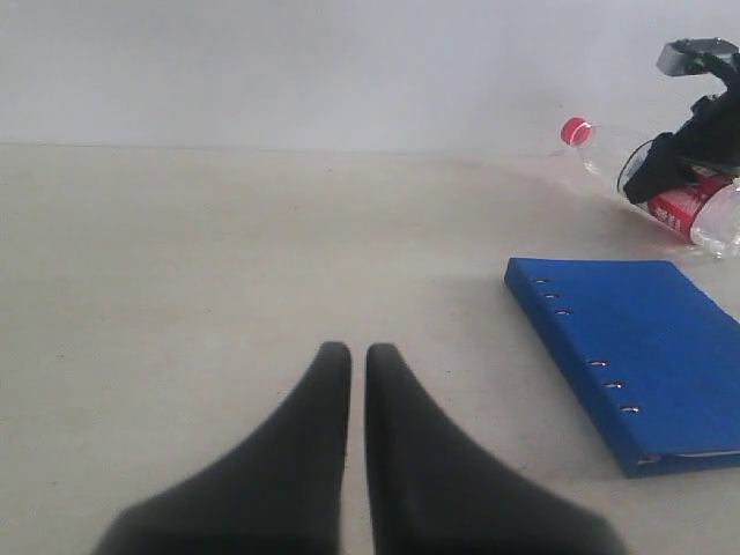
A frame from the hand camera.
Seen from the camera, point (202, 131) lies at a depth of 715 mm.
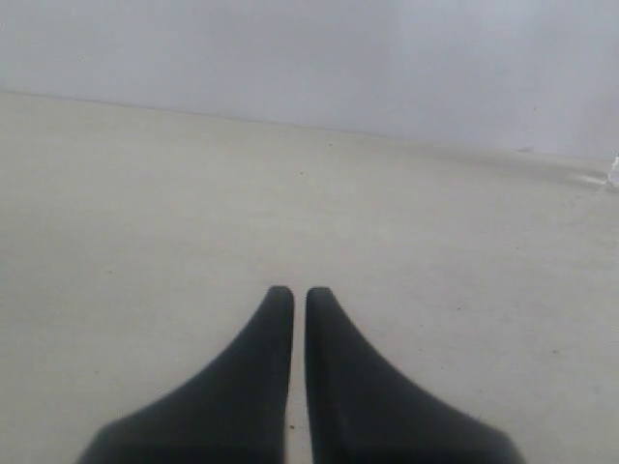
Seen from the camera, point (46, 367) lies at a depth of 322 mm.
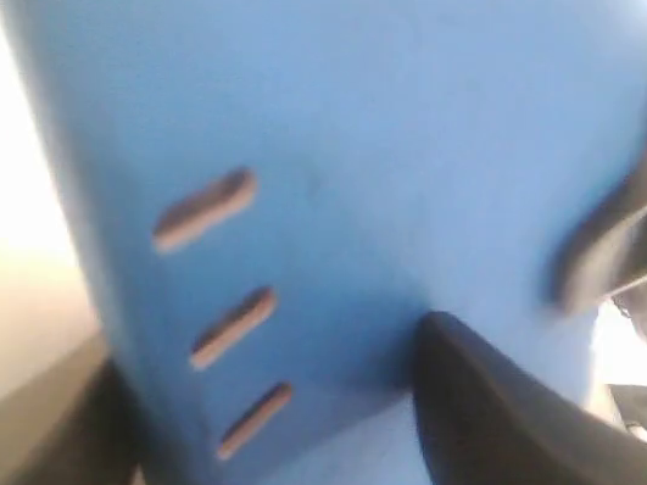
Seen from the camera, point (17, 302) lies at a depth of 192 mm.
